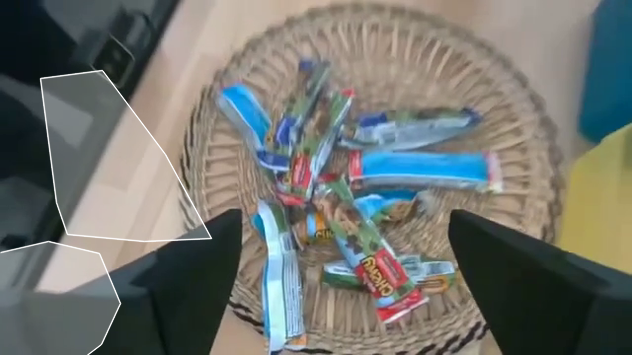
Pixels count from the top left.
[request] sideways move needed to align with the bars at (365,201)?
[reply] Right: 34 millimeters.
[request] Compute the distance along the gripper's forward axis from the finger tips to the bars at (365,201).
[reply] ~165 millimeters.
